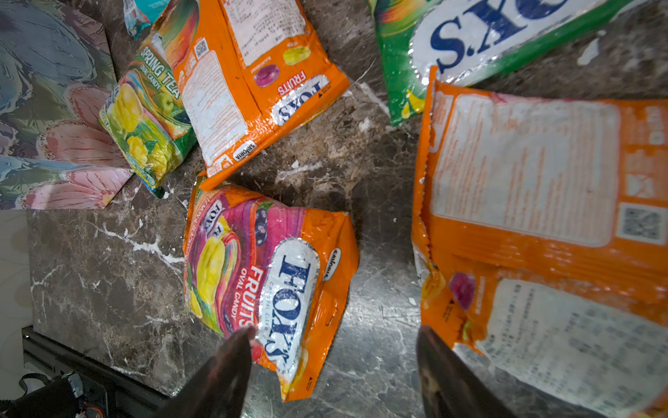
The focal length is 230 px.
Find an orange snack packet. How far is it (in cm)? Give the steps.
Pixel: (541, 199)
Opposite edges: (539, 98), (539, 388)
Apparent span = 388 - 98 = 290 px
Actual span ≈ 12.3 cm
Distance from the camera = focal length × actual span / apparent span = 230 × 12.3 / 290 = 9.8 cm
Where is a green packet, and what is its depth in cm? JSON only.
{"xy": [481, 38], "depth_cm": 11.1}
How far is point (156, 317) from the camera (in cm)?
27.8
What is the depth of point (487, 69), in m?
0.114
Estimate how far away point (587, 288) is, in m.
0.088
